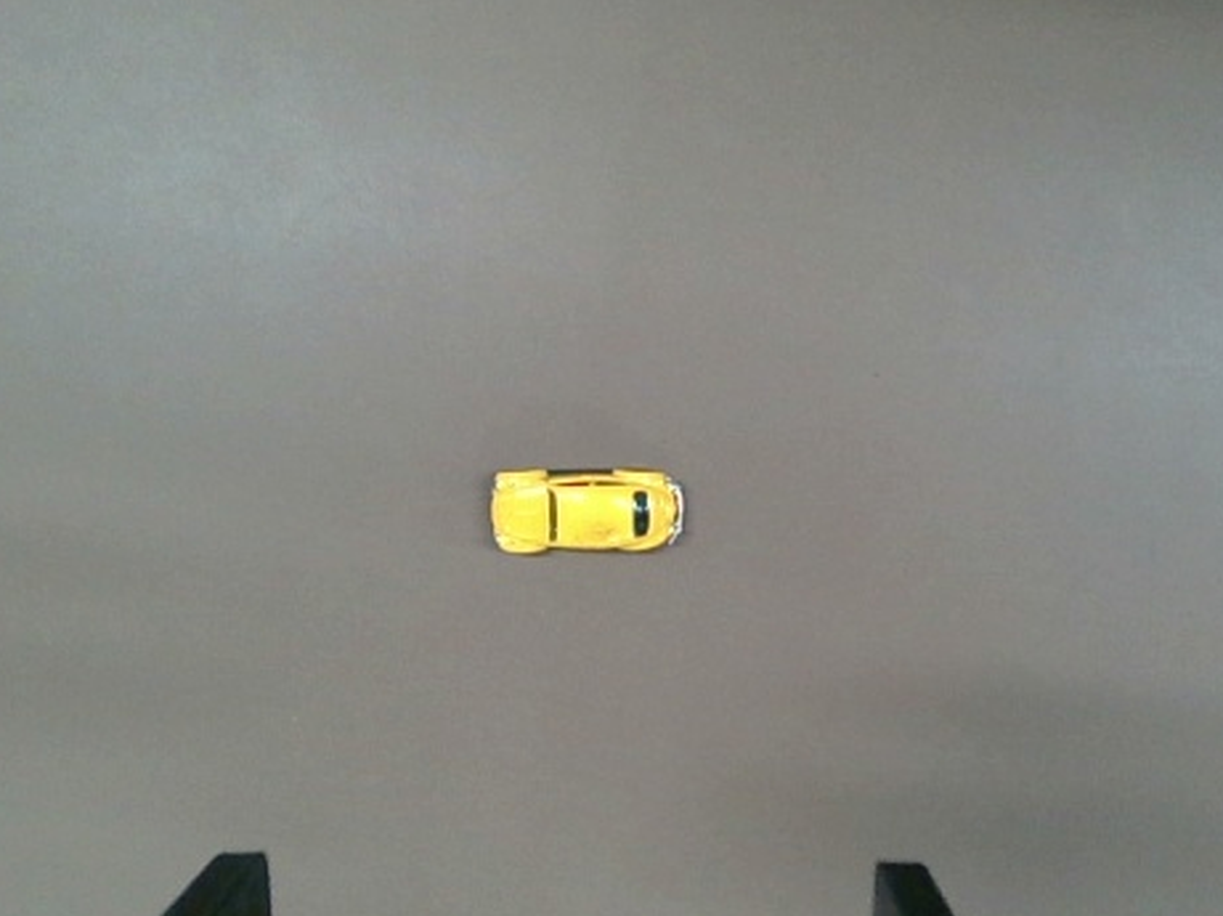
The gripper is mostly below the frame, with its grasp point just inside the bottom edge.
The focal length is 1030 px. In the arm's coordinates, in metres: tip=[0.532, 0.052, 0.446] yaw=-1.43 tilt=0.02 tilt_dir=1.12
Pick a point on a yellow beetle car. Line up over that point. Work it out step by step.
Yellow beetle car: pixel (627, 511)
Where the gripper would land: (637, 539)
Offset right in the image ~ -0.006 m
Offset up in the image ~ 0.016 m
Image right, in the arm's axes = (cos(yaw), sin(yaw)) = (cos(-1.43), sin(-1.43)) = (0.140, -0.990)
Image up, in the arm's axes = (-sin(yaw), cos(yaw)) = (0.990, 0.140)
Move = offset right * image right + offset up * image up = -0.006 * (0.140, -0.990) + 0.016 * (0.990, 0.140) = (0.015, 0.008) m
New position = tip + move = (0.532, 0.052) + (0.015, 0.008) = (0.547, 0.060) m
Distance to move = sqrt(0.015**2 + 0.008**2) = 0.017 m
Lined up already (within 0.02 m)? 0.017 < 0.02, so yes
